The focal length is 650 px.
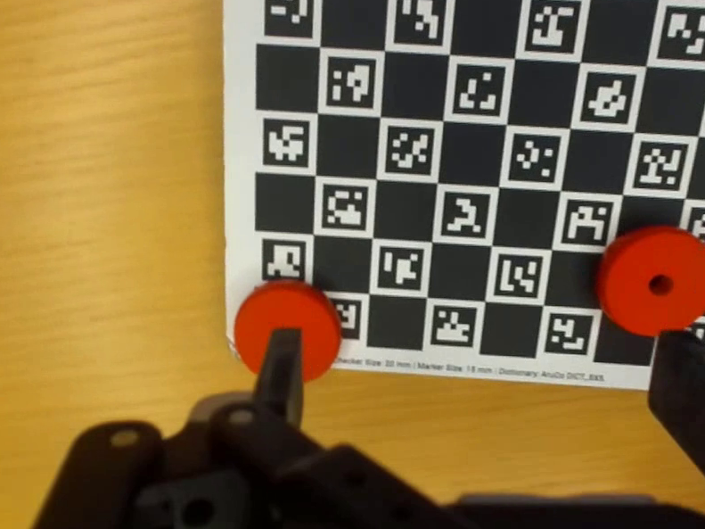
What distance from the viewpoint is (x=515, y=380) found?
240mm

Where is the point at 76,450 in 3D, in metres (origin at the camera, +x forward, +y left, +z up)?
(0.105, 0.044, -0.030)

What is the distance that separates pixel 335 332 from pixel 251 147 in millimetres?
67

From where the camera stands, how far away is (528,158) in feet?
0.686

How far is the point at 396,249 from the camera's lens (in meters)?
0.221

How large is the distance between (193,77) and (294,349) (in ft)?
0.391

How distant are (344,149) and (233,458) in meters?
0.126

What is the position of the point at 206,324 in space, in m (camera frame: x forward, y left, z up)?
(0.241, 0.054, -0.022)

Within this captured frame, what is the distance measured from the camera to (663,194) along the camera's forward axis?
0.210 metres

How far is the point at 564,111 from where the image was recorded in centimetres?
20.4

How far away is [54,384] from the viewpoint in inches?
9.84

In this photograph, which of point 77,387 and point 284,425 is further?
point 77,387

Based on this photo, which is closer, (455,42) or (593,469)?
(455,42)

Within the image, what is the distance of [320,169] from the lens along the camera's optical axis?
213mm

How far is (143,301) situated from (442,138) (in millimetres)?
123

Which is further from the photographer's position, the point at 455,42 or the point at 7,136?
the point at 7,136

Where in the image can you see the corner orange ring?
[309,311]

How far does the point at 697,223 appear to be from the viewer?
8.37 inches
